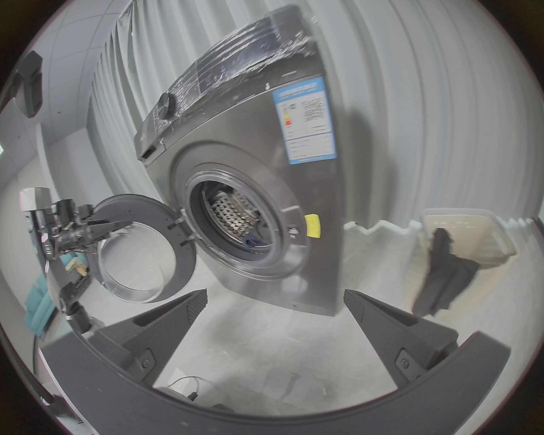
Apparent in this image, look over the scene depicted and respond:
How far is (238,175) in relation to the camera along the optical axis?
29.0cm

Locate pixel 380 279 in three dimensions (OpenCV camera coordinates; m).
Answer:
(0.510, 0.295, 0.568)

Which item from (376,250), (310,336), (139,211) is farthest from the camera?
(376,250)

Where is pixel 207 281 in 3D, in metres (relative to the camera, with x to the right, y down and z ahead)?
(-0.420, 0.418, 0.852)

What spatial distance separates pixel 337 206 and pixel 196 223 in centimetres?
43.7

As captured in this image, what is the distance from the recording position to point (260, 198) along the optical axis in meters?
0.298

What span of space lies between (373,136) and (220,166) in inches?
26.22

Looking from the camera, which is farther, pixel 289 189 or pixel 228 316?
pixel 228 316

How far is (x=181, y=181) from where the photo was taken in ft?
1.242

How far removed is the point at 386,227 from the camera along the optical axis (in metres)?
0.815

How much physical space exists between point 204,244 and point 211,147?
1.343ft

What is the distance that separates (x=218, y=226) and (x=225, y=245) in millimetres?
79

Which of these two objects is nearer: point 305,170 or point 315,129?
point 315,129

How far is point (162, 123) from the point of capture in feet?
0.837

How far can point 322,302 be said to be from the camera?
45.2 centimetres

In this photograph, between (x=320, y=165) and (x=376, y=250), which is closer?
(x=320, y=165)

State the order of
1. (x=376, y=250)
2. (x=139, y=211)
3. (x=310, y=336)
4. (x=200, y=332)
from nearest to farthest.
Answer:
(x=139, y=211) → (x=310, y=336) → (x=200, y=332) → (x=376, y=250)

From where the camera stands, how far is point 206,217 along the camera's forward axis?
511 millimetres

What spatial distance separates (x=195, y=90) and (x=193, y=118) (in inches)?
2.17

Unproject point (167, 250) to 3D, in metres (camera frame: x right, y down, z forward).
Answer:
(-0.378, 0.121, 0.454)

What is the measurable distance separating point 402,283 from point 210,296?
1001 mm

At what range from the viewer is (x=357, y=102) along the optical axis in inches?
19.48

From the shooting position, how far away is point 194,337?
1.798ft
